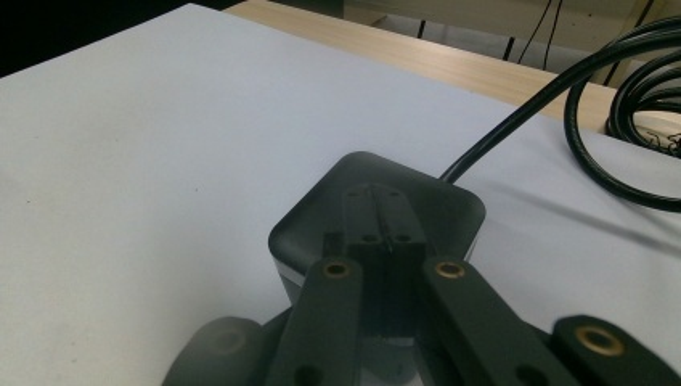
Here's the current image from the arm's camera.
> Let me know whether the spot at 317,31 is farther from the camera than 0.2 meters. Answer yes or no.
yes
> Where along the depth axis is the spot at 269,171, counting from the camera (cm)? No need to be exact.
22 centimeters.
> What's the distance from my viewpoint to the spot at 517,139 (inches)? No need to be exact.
The spot at 517,139 sits about 9 inches away.
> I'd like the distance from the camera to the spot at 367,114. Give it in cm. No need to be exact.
Its depth is about 26 centimeters.
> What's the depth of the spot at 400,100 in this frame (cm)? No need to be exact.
It's 27 centimeters away.
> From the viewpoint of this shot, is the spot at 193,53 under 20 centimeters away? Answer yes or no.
no
